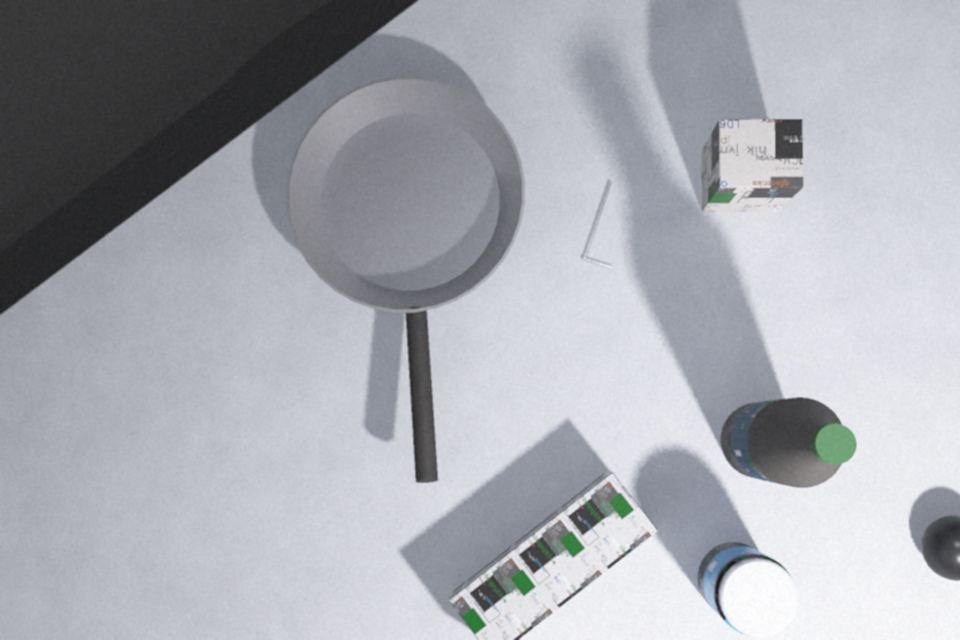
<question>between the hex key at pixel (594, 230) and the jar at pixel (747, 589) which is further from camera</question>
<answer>The hex key sits farther back.</answer>
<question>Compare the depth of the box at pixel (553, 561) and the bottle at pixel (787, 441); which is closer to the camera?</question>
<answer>The nearer one is the bottle.</answer>
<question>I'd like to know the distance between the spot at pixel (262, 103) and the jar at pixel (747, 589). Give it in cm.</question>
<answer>It's about 79.2 cm.</answer>
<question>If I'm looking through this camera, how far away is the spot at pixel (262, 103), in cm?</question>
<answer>Around 136.5 cm.</answer>
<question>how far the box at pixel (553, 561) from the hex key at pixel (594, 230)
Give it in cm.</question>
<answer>Close to 33.6 cm.</answer>
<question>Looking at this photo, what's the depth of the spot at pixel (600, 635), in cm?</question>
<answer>The depth is 112.9 cm.</answer>
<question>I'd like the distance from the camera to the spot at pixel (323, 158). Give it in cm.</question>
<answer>About 117.6 cm from the camera.</answer>
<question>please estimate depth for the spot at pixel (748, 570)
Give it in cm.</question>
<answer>Around 99.3 cm.</answer>
